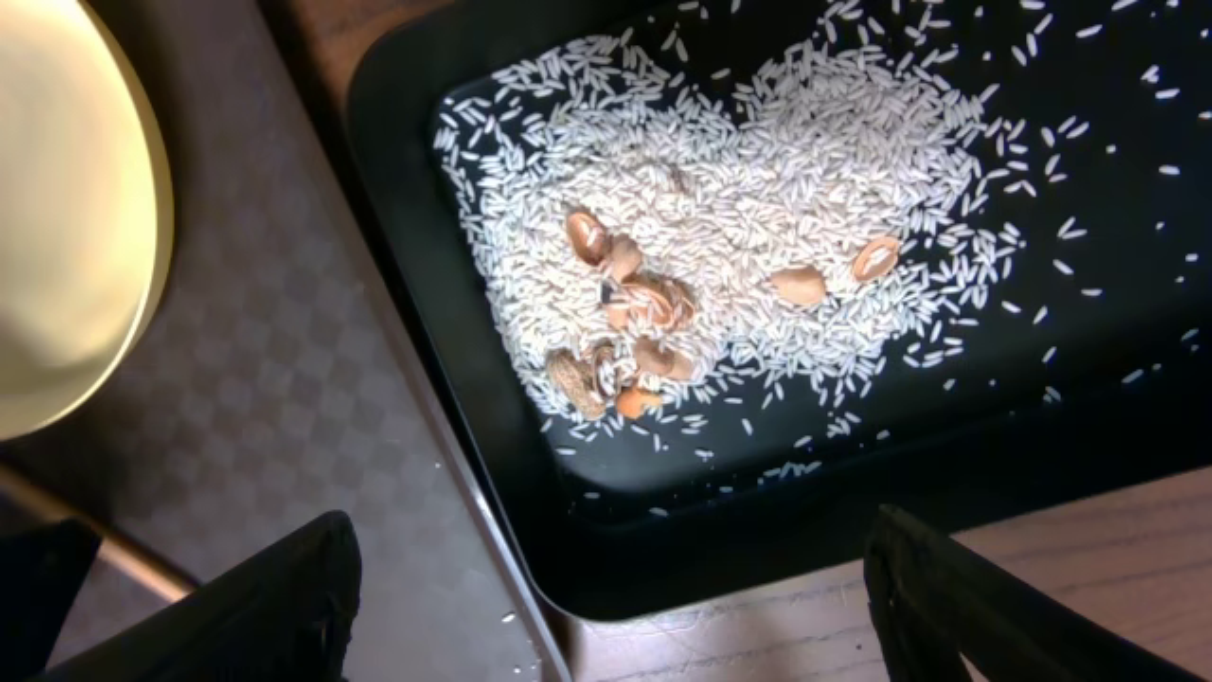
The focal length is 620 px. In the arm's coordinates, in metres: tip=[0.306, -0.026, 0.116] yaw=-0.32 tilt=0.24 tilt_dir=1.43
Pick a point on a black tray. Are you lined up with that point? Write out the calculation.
Black tray: at (991, 455)
Where the gripper would land: (618, 373)
Gap right in the picture ≈ 0.128 m
Gap up in the picture ≈ -0.026 m
Picture right, in the arm's axes = (cos(yaw), sin(yaw)) = (cos(-0.32), sin(-0.32)) = (0.949, -0.315)
Picture up, in the arm's axes = (-sin(yaw), cos(yaw)) = (0.315, 0.949)
Move = gap right × picture right + gap up × picture up = 0.128 × (0.949, -0.315) + (-0.026) × (0.315, 0.949) = (0.113, -0.065) m
Goal = tip + move = (0.306, -0.026) + (0.113, -0.065) = (0.419, -0.091) m
Length of the move = √(0.113² + (-0.065)²) = 0.130 m
Lined up (within 0.02 m)? 0.130 ≥ 0.02, so no
